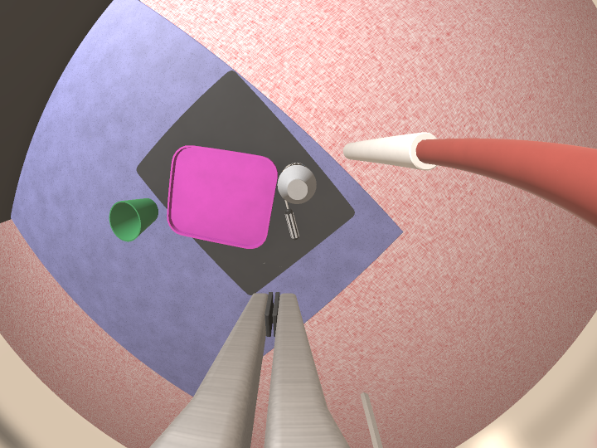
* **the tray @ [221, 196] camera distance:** 574 millimeters
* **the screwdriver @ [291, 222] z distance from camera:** 578 millimeters
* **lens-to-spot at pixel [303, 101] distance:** 1258 millimeters
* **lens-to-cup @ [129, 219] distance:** 544 millimeters
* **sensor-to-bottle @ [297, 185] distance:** 375 millimeters
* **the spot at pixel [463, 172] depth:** 1362 millimeters
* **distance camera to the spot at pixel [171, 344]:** 696 millimeters
